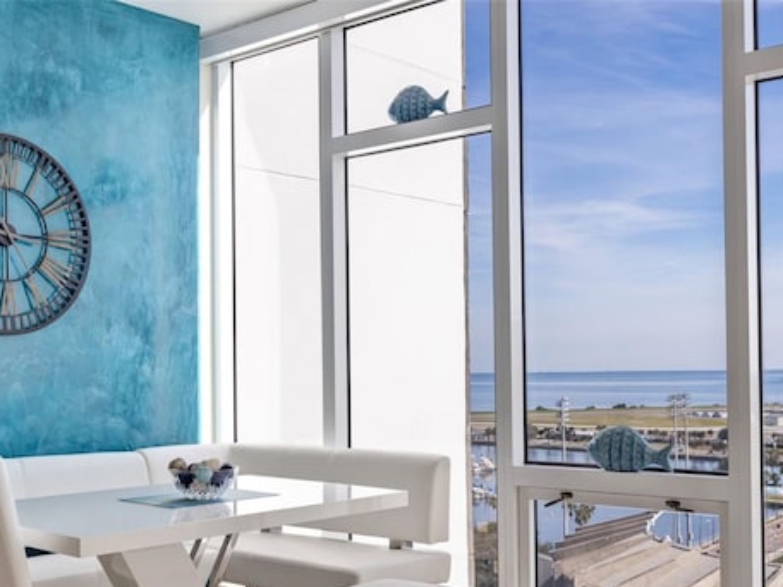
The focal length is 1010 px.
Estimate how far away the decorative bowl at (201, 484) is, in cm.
342.2
